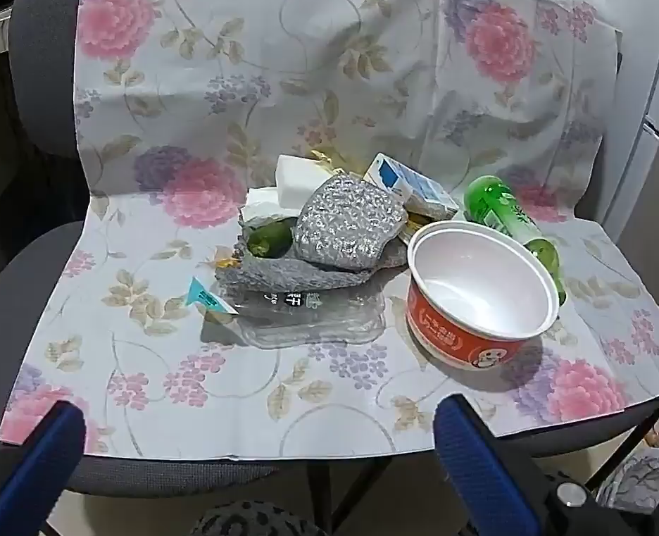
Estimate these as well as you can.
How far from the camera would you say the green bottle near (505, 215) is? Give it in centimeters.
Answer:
48.4 centimeters
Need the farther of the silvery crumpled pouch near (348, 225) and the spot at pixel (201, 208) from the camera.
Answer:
the spot at pixel (201, 208)
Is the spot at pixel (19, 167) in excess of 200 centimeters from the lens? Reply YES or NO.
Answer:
NO
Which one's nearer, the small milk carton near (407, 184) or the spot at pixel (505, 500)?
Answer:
the spot at pixel (505, 500)
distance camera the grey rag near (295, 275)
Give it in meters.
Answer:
0.388 meters
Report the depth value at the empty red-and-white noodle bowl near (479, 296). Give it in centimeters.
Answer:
43.2 centimeters
